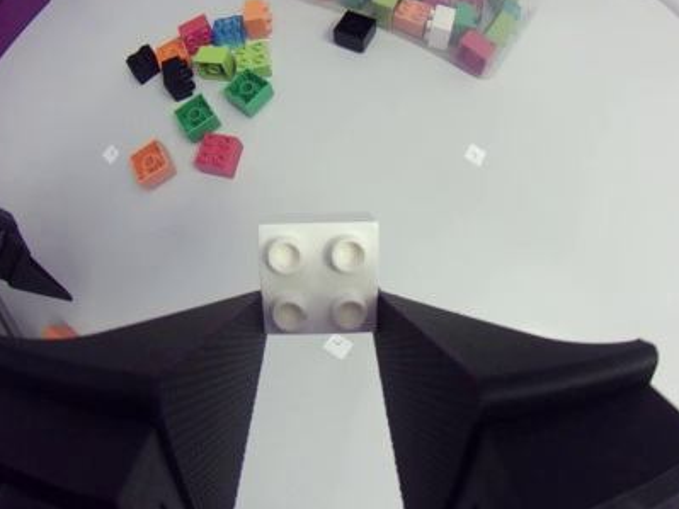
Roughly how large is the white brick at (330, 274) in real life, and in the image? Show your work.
Actual span ≈ 3.0 cm
Opposite edges: (259, 274), (376, 274)
Span in the image = 376 - 259 = 117 px
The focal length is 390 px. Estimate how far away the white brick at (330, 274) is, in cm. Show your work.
Distance = focal length · actual span / span in the image = 390 · 3.0 / 117 = 10.0 cm
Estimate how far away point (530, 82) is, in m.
0.335
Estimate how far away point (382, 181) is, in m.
0.317
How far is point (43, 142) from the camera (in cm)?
36.5
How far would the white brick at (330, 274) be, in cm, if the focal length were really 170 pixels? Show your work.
Distance = focal length · actual span / span in the image = 170 · 3.0 / 117 = 4.4 cm
